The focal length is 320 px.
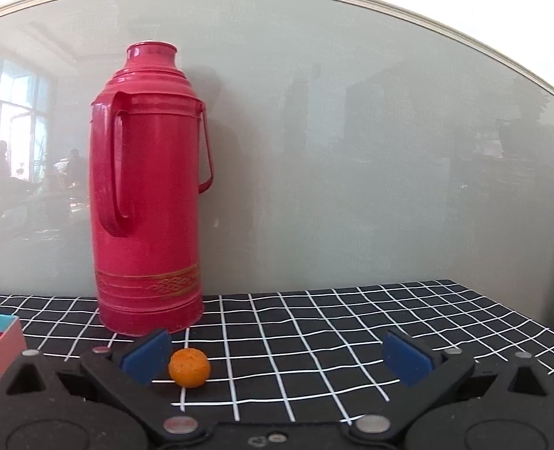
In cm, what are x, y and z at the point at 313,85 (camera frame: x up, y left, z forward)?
(23.4, -6.0, 50.7)

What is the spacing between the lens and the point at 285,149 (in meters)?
0.513

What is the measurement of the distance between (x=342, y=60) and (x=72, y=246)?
54.8cm

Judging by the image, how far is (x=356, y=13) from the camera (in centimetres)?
50.2

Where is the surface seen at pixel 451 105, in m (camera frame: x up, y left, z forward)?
(0.254, -0.357, 0.572)

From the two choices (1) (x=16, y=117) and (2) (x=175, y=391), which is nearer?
(2) (x=175, y=391)

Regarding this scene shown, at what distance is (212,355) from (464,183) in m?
0.588

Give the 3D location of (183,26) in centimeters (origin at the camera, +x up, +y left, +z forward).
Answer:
(32.6, 15.0, 44.5)

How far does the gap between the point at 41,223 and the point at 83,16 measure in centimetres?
36.1

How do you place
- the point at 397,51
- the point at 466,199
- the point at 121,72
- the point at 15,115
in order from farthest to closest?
the point at 466,199 > the point at 397,51 > the point at 15,115 > the point at 121,72

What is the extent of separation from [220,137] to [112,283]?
0.268 metres

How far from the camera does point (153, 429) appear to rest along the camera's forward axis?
50mm

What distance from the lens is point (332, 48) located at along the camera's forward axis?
19.82 inches

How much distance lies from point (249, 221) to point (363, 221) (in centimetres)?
20.1

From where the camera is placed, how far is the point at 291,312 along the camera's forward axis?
1.468 ft

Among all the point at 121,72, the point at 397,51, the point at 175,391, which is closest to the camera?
the point at 175,391

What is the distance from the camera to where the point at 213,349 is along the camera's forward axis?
34.3 cm

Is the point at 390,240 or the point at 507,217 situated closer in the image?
the point at 390,240

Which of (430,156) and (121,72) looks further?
(430,156)

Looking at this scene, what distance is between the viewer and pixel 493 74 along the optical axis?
1.934 feet

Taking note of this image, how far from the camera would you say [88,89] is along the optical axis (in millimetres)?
427

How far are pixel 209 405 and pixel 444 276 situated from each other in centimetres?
56.3

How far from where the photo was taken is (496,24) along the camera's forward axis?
0.590m
